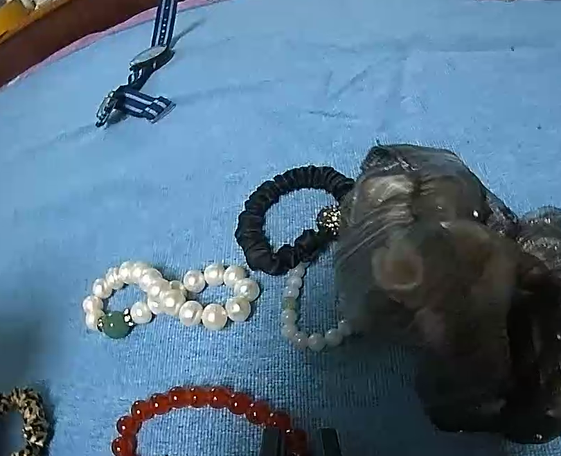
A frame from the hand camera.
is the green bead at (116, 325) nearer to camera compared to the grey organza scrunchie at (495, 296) Nope
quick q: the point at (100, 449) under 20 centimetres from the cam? Yep
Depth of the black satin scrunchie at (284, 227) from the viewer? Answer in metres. Roughly 0.188 metres
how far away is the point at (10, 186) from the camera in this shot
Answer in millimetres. Roughly 312 millimetres
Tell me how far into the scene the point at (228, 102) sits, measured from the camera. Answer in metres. Roughly 0.283 metres
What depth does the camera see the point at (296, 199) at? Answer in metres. Roughly 0.198 metres
